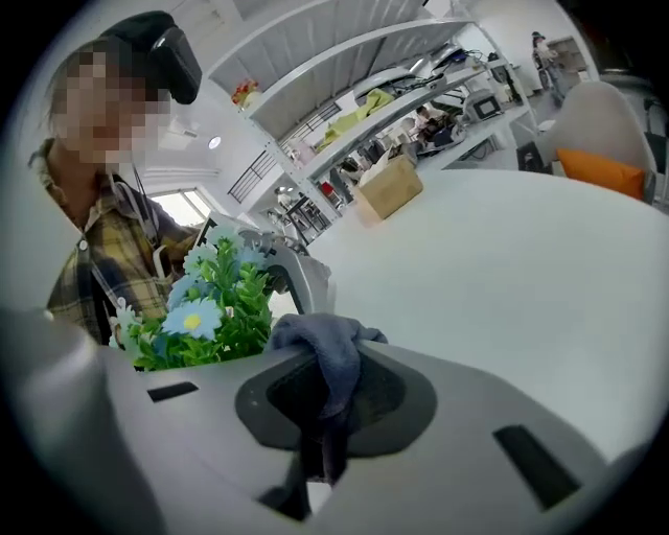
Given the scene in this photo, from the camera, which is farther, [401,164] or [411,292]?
[401,164]

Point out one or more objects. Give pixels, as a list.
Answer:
- grey-blue cloth (332,350)

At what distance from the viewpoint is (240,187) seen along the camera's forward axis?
19.875 feet

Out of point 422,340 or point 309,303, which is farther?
point 309,303

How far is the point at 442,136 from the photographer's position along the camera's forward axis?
0.671 m

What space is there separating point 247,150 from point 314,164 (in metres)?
6.966

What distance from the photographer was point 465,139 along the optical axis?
0.662 metres

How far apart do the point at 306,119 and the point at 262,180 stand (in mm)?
6451

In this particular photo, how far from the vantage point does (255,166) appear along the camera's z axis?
5759 millimetres

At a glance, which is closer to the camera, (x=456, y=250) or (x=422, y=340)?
(x=422, y=340)

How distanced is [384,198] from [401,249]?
0.134 meters

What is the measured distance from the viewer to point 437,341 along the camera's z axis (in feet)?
0.338

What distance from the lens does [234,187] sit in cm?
594.2

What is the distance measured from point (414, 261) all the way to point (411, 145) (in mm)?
1061

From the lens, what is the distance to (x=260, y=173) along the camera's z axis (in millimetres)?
5958

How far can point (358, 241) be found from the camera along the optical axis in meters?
0.337

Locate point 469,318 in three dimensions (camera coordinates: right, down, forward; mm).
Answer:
(99, 44, 96)

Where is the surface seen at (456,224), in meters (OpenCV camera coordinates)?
(0.148, -0.046, 0.170)
